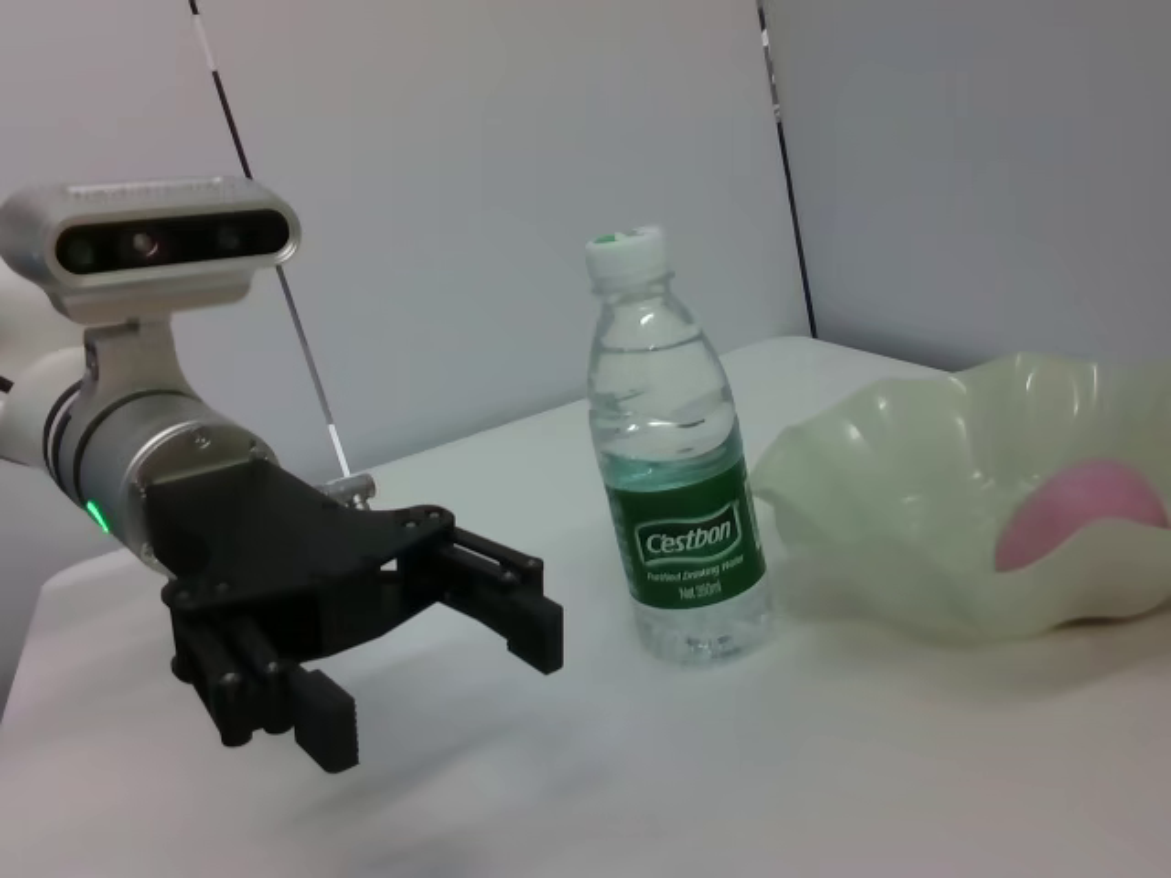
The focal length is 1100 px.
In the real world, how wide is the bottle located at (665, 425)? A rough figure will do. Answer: 2 inches.
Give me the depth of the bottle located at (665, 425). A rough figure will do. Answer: 17 inches.
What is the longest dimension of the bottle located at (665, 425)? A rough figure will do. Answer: 7 inches.
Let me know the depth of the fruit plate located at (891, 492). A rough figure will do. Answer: 21 inches.
